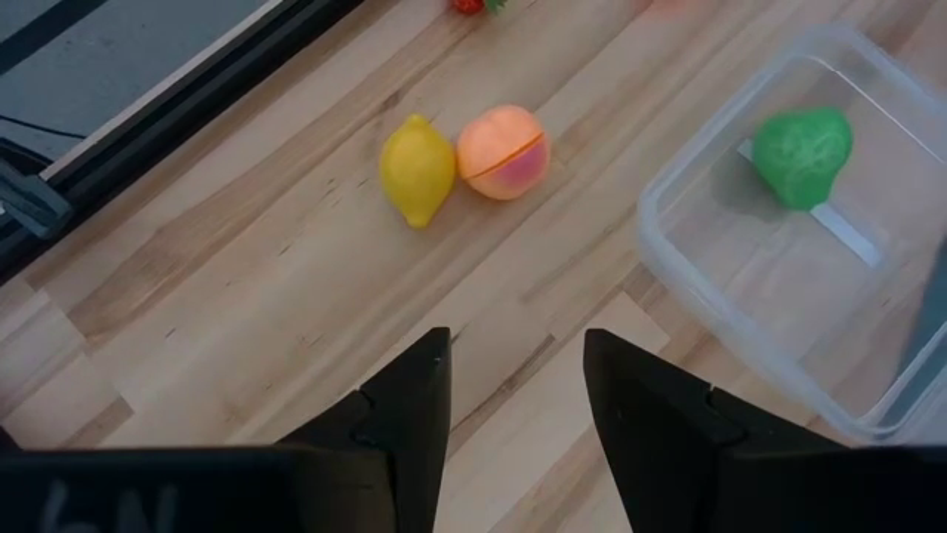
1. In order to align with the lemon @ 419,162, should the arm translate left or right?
left
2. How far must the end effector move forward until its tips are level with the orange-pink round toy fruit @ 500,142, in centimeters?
around 17.0 centimeters
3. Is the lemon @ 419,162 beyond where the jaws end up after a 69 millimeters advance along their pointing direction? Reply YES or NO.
YES
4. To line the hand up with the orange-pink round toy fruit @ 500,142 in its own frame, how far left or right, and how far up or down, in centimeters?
0.2 centimeters right; 3.2 centimeters up
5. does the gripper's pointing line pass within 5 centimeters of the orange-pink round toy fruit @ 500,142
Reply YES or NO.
YES
